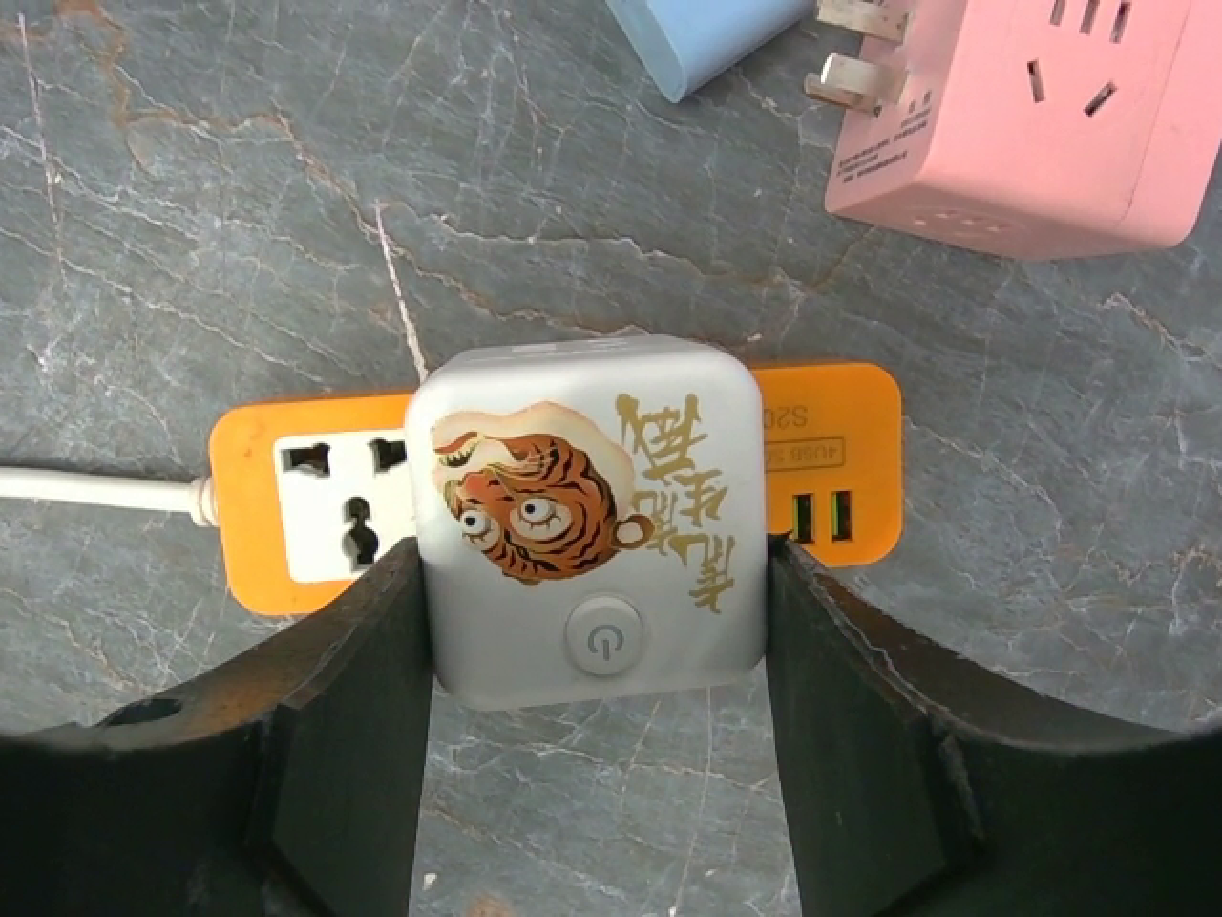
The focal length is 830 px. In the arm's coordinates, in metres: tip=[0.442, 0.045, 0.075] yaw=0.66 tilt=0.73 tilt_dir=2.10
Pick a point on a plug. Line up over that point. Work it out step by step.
Plug: pixel (1037, 113)
Spot straight below the gripper: (605, 553)
Error right in the image ≈ 0.085 m
Error up in the image ≈ 0.081 m
Image right, in the arm's axes = (cos(yaw), sin(yaw)) = (cos(0.66), sin(0.66)) = (0.790, 0.613)
Image up, in the arm's axes = (-sin(yaw), cos(yaw)) = (-0.613, 0.790)
Move = error right · image right + error up · image up = 0.085 · (0.790, 0.613) + 0.081 · (-0.613, 0.790) = (0.017, 0.116) m
New position = tip + move = (0.442, 0.045) + (0.017, 0.116) = (0.459, 0.161) m
Length of the move = √(0.017² + 0.116²) = 0.117 m
Lined up before the move (within 0.02 m)? 0.117 ≥ 0.02, so no
